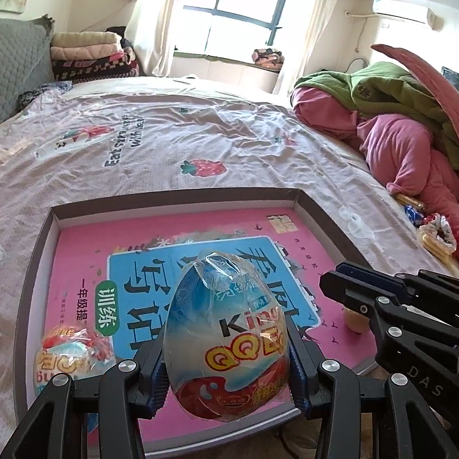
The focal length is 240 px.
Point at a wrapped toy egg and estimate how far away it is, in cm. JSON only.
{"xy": [228, 337], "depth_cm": 7.3}
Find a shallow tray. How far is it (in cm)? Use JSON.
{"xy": [30, 303], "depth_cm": 13.0}
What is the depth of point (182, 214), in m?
0.257
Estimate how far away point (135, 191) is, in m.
0.281
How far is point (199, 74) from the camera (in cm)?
202.9
